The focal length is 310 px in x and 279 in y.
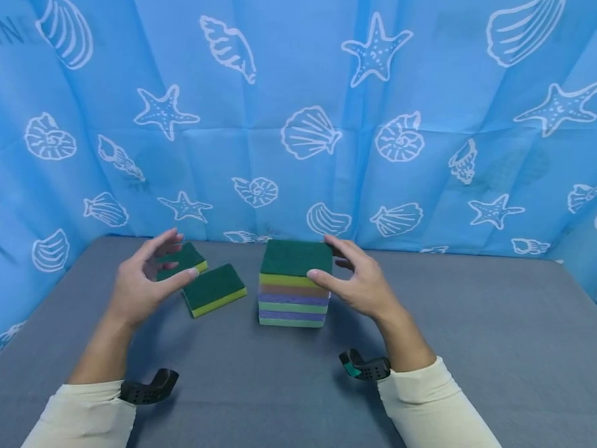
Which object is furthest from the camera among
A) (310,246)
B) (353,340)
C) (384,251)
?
(384,251)

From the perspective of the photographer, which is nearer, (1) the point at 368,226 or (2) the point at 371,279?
(2) the point at 371,279

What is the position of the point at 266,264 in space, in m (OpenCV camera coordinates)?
(-0.044, 0.062, 0.427)

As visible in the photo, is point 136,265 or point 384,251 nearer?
point 136,265

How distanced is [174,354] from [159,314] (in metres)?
0.08

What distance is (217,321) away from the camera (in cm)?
53.6

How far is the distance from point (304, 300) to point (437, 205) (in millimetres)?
324

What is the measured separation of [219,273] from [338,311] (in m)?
0.23

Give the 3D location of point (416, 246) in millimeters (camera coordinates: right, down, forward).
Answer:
(251, 53, 665)

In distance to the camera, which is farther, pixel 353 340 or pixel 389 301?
pixel 353 340

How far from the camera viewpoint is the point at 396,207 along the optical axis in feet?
1.89

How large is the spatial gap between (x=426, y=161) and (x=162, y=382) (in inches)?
20.53

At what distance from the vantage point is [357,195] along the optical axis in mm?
579

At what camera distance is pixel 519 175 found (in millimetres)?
529

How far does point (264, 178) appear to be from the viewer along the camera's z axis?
0.57m

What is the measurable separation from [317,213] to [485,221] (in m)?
0.32

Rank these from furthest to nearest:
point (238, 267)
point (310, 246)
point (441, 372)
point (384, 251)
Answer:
1. point (384, 251)
2. point (238, 267)
3. point (310, 246)
4. point (441, 372)

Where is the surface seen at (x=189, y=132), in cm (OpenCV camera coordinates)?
(-17.8, -16.5, 50.4)

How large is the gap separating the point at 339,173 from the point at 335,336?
0.31m

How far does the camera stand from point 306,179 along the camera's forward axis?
0.57 m

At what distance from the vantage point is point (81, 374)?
33.3cm

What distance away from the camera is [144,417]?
0.42m

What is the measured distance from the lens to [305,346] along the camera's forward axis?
1.672ft
